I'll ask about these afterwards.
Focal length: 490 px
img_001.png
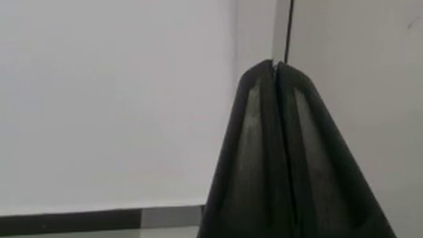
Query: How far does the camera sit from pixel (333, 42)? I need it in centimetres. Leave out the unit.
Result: 31.5
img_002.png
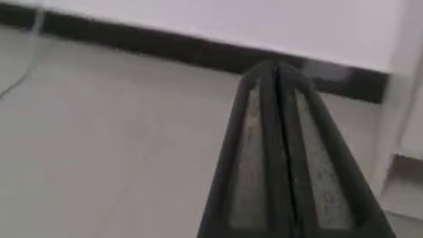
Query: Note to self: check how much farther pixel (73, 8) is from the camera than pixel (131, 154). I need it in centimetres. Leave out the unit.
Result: 17.6
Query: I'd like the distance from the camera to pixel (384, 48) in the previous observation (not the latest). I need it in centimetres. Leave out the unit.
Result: 32.4
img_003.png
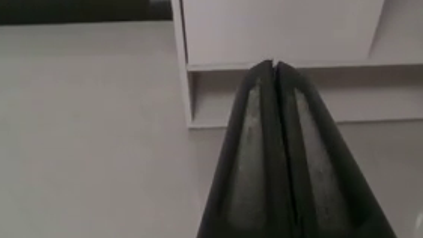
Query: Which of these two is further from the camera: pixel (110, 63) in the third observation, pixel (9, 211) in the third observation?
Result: pixel (110, 63) in the third observation
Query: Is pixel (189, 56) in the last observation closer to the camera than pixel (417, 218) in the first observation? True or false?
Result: false
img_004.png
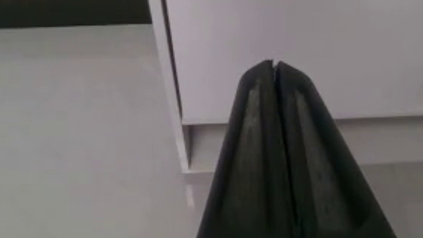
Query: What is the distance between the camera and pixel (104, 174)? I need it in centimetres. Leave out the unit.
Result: 62.5
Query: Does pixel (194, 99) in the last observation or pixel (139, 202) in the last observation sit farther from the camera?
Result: pixel (139, 202) in the last observation
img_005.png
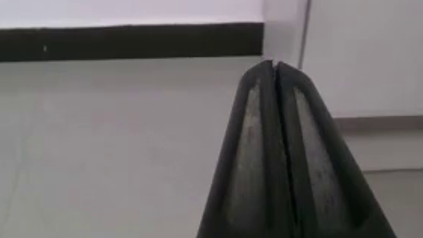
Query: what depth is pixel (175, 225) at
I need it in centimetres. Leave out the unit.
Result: 65.5
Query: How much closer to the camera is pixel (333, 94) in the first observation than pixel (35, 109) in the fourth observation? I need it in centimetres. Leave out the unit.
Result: 31.9
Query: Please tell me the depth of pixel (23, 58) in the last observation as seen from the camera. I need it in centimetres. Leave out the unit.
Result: 82.2
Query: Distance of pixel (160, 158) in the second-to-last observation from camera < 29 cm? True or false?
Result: false
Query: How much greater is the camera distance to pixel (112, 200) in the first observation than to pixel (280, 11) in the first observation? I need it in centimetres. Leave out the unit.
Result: 61.5
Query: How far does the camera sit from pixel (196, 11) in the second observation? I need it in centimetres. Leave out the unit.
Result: 91.0
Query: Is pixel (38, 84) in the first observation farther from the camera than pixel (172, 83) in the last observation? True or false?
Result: false
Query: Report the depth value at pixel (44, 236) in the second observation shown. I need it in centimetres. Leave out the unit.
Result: 72.6
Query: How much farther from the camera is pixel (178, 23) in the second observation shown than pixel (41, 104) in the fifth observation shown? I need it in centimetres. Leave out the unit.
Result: 16.2
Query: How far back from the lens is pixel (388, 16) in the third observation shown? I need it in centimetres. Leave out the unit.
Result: 67.5
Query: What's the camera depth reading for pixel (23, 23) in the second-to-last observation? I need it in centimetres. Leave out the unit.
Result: 72.3
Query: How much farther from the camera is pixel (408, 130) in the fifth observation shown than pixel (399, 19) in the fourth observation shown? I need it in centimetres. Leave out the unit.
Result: 32.4
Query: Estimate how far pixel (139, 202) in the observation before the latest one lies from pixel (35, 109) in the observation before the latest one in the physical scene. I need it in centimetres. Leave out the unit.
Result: 19.9
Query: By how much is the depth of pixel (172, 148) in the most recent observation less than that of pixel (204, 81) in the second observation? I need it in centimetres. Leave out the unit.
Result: 20.4
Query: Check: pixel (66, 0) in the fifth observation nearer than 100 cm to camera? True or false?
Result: true
